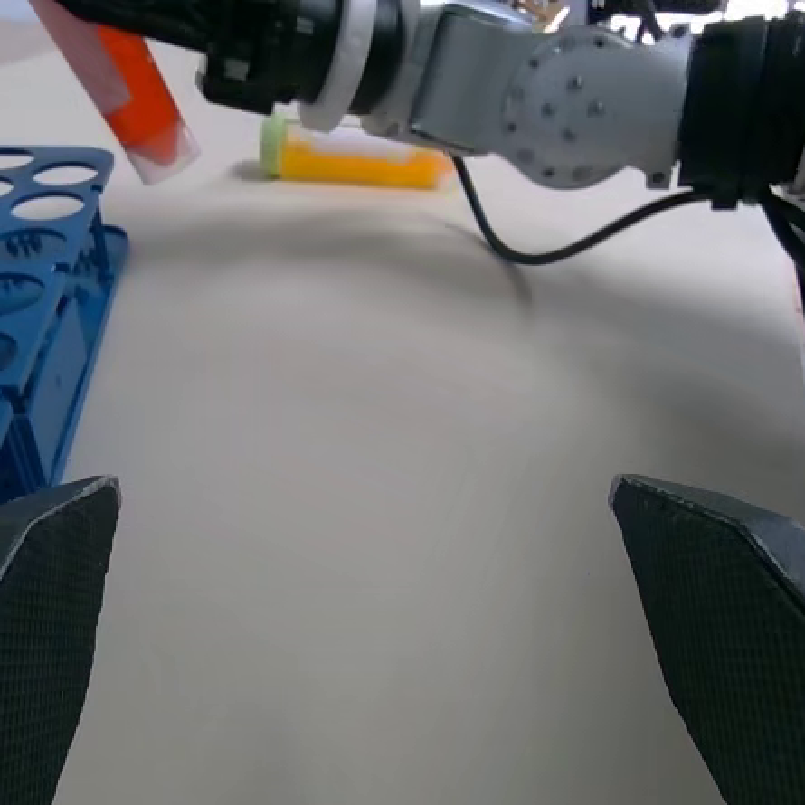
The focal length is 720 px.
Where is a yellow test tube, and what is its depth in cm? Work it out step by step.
Location: (346, 154)
Edge pixels: (261, 145), (448, 169)
Apparent span = sqrt((448 - 261)**2 + (169 - 145)**2) = 189 px
Physical span ~ 11.1 cm
Distance from the camera = focal length * physical span / apparent span = 720 * 11.1 / 189 = 42.3 cm
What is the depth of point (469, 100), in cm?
29.0
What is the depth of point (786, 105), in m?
0.248
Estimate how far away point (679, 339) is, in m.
0.293
